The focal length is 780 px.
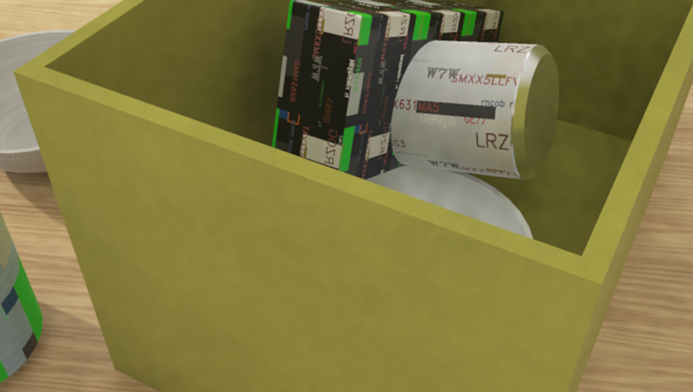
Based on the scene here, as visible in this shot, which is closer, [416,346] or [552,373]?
[552,373]

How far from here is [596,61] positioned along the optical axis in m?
0.483

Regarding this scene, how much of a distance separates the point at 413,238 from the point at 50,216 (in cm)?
30.8

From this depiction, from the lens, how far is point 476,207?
41.9 centimetres

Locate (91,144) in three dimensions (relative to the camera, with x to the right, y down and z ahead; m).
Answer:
(-0.087, -0.017, 0.268)

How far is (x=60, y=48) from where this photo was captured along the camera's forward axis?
0.275m

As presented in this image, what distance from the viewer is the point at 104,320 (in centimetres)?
35.1

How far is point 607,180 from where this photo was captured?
47.6 centimetres

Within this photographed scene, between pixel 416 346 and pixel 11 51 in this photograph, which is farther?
pixel 11 51

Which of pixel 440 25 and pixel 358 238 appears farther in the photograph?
pixel 440 25

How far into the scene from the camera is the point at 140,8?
11.83 inches

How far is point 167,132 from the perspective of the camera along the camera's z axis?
24.3 centimetres

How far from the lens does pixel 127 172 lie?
268 millimetres

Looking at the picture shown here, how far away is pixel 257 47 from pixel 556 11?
0.197 meters

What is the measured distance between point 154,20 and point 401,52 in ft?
0.399

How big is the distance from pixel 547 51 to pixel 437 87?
57mm

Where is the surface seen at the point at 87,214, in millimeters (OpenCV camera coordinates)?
(-99, 7, 300)

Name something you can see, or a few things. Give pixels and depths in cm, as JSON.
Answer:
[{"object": "box", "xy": [359, 73], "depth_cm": 34.7}]
